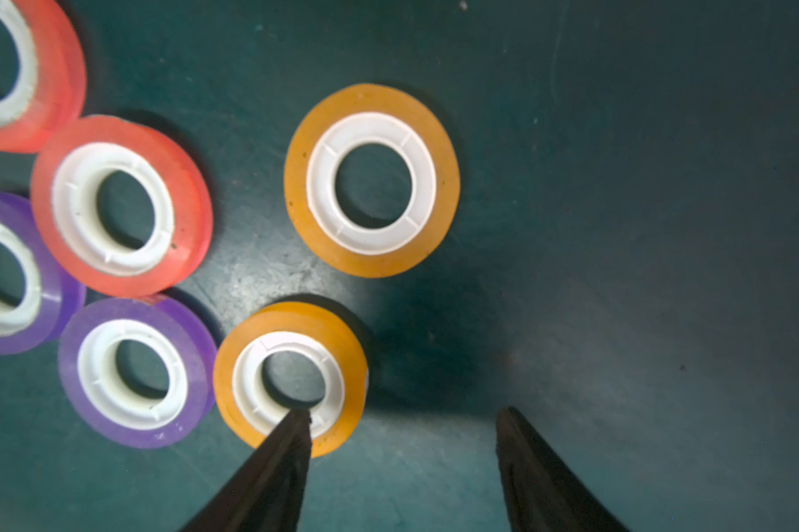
the orange tape roll at 370,113 forward separation from the gripper tips along the approach axis = 1.5 inches.
tool-frame planar gripper move to the orange tape roll at 370,113 = Left by 0.3 inches, up by 3.3 inches.
